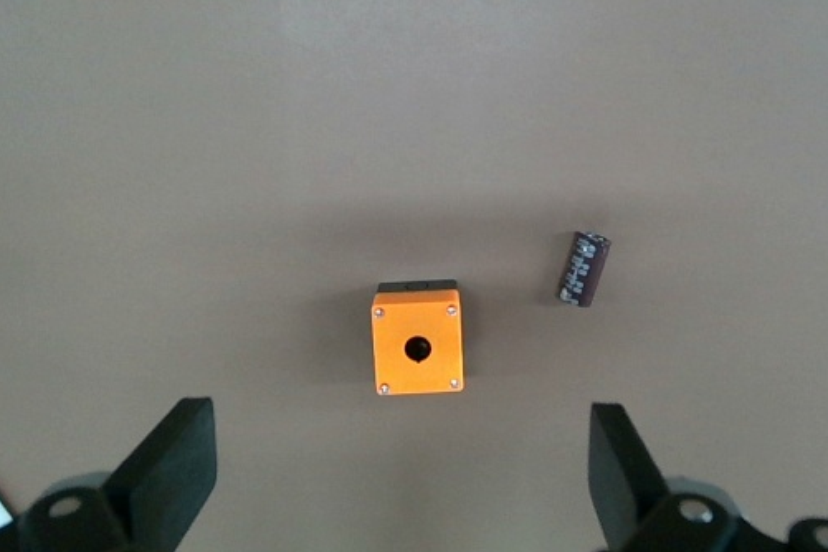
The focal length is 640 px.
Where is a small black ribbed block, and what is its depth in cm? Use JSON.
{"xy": [582, 266], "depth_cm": 55.1}
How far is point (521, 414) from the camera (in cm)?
59.8
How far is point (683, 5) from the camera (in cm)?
54.5
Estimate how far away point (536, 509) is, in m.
0.613
